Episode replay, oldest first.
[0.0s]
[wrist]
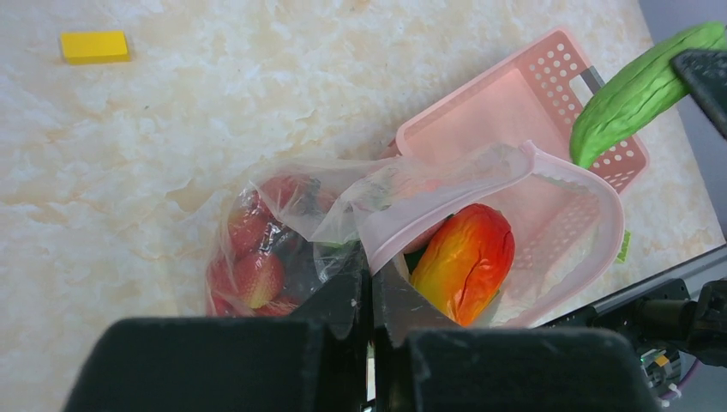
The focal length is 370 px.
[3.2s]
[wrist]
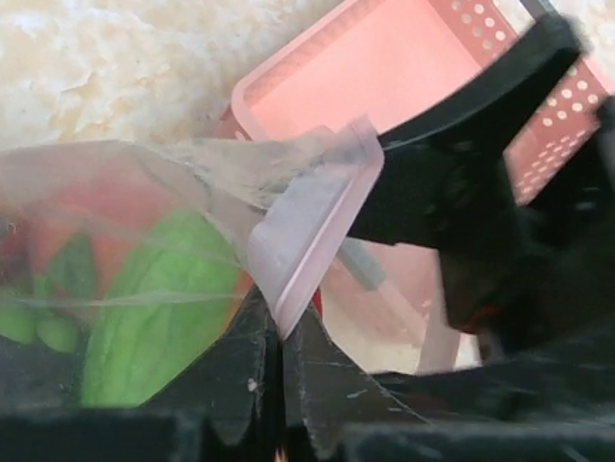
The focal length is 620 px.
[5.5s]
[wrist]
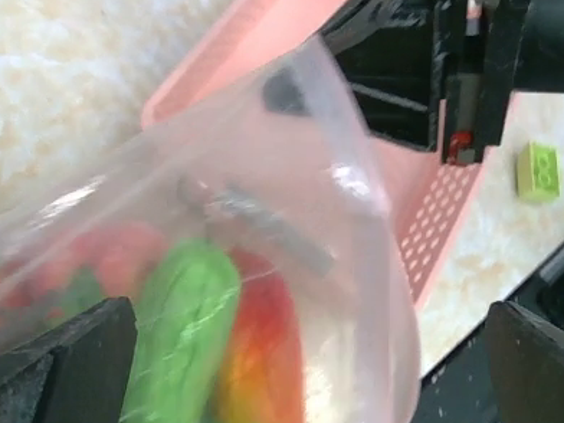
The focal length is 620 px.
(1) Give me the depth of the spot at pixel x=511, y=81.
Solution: 8 inches.
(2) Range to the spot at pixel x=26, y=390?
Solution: 4 inches.
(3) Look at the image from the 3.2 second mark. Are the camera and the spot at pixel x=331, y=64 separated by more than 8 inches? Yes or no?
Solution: Yes.
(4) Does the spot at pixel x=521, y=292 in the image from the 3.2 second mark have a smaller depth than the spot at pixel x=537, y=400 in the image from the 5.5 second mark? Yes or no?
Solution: No.
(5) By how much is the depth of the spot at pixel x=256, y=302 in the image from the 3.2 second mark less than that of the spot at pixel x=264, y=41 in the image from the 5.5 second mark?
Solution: 15 inches.
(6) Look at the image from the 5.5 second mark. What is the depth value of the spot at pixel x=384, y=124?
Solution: 10 inches.
